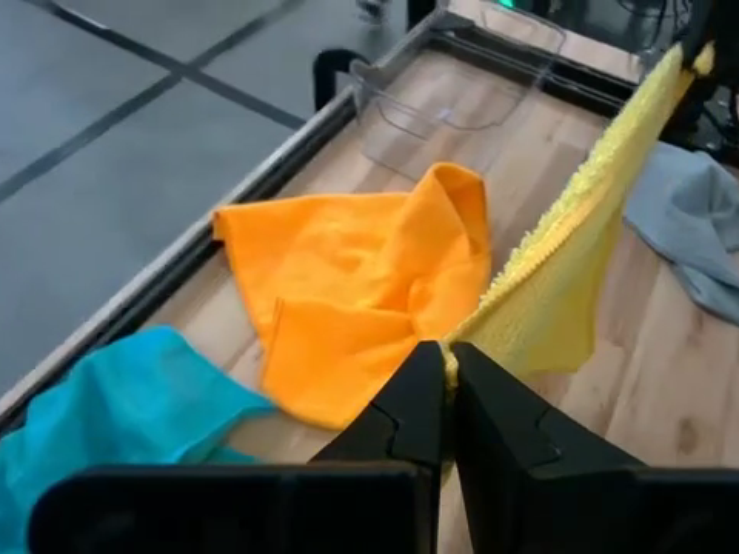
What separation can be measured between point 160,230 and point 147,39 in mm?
1182

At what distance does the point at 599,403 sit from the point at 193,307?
0.387 metres

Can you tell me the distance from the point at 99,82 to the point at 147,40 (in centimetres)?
35.0

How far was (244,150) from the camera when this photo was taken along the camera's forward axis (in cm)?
195.6

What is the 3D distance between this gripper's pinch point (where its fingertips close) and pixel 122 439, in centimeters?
34.7

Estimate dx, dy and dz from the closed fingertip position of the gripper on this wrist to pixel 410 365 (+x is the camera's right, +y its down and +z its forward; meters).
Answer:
(-0.011, -0.004, -0.018)

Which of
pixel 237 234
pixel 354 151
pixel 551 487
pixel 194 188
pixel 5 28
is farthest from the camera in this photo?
pixel 5 28

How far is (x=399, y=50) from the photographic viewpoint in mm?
704

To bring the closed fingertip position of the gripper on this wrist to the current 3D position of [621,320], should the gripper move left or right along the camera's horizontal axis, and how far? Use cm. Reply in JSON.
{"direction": "right", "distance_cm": 23.7}

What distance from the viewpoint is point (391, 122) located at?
63.4 cm

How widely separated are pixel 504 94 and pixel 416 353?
677 millimetres

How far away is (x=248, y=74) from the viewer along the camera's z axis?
2245 mm

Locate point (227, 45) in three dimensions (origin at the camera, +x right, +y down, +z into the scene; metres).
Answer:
(-0.656, -1.074, 2.368)

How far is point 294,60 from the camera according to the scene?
2.324 m

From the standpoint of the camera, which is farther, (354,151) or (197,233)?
(354,151)

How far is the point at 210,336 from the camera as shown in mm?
465

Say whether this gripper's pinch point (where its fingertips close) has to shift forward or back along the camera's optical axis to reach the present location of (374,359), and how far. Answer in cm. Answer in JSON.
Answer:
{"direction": "forward", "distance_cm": 33.7}

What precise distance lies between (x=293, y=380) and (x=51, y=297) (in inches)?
55.72

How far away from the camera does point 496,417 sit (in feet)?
0.226

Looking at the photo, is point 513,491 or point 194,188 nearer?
point 513,491

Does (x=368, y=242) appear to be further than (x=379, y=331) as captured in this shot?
Yes

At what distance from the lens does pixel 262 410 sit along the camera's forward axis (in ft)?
1.370

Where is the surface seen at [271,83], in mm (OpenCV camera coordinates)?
(-422, -841, 2215)

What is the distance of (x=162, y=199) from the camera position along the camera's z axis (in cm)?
179.4

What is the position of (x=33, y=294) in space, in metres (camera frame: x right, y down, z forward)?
(-0.992, 0.054, 1.544)

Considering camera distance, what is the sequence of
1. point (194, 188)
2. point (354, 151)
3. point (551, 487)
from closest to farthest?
point (551, 487) → point (354, 151) → point (194, 188)

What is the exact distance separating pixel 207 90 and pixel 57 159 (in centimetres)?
63.6
